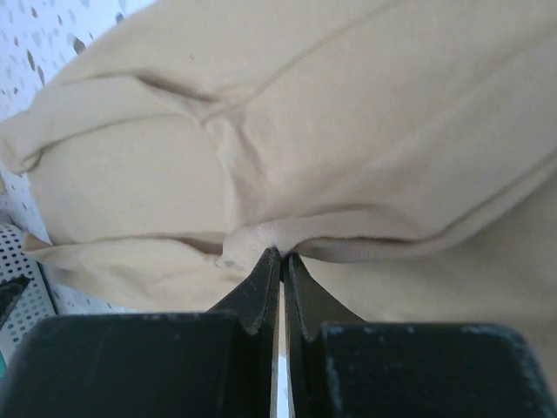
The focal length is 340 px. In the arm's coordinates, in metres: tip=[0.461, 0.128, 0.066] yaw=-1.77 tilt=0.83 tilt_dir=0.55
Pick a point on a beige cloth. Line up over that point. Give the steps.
Beige cloth: at (335, 131)
Where the gripper would land: (339, 224)
Gap right in the image ≈ -0.004 m
Gap up in the image ≈ 0.050 m
Image right, in the arm's axes = (cos(yaw), sin(yaw)) = (cos(-1.77), sin(-1.77)) = (-0.198, -0.980)
Image up, in the arm's axes = (-sin(yaw), cos(yaw)) = (0.980, -0.198)
Move = gap right × image right + gap up × image up = -0.004 × (-0.198, -0.980) + 0.050 × (0.980, -0.198) = (0.050, -0.006) m
Goal = tip + move = (0.461, 0.128) + (0.050, -0.006) = (0.511, 0.122) m
Distance to move = √(0.050² + (-0.006)²) = 0.050 m
Lined up before moving (within 0.02 m)? 0.050 ≥ 0.02, so no
